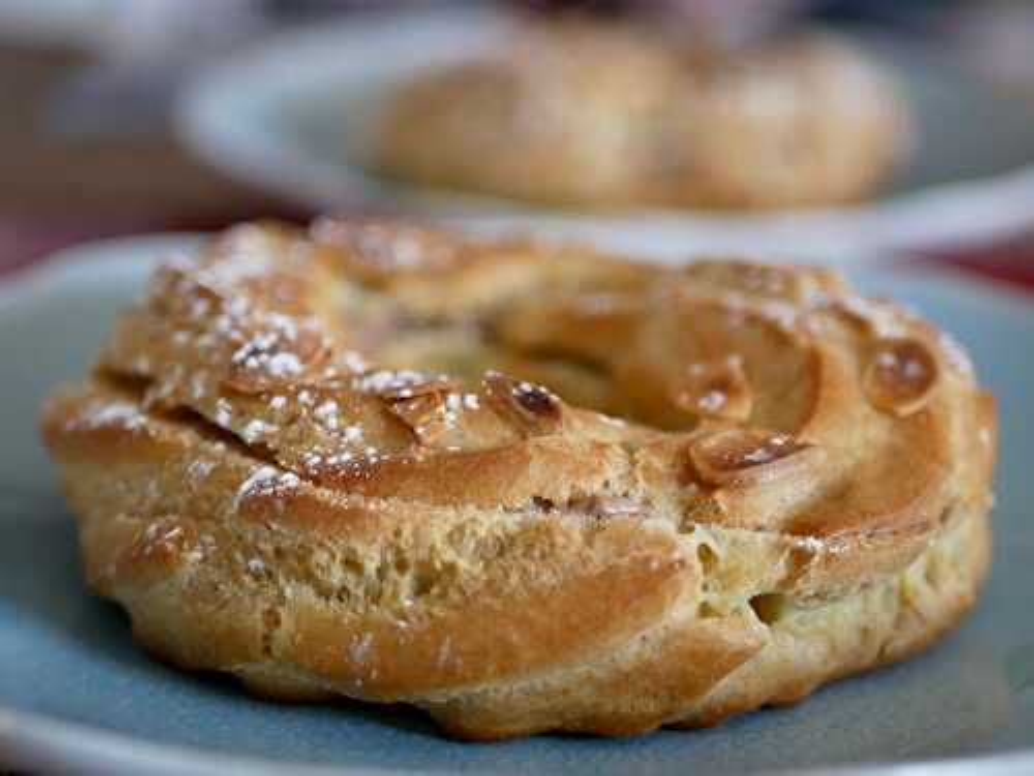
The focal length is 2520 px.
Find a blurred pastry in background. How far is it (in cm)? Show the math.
Position in the image: (650, 118)
Opposite edges: (381, 118), (906, 118)
Size in pixels = 906 - 381 = 525 px
Physical size ≈ 9.7 cm
Depth = focal length * physical size / size in pixels = 2520 * 9.7 / 525 = 46.6 cm
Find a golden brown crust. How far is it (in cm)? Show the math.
Position in the image: (515, 495)
Opposite edges: (44, 437), (987, 503)
Size in pixels = sqrt((987 - 44)^2 + (503 - 437)^2) = 945 px
Physical size ≈ 9.9 cm
Depth = focal length * physical size / size in pixels = 2520 * 9.9 / 945 = 26.4 cm
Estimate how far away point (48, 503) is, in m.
0.296
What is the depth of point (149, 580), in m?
0.264
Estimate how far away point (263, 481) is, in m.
0.262
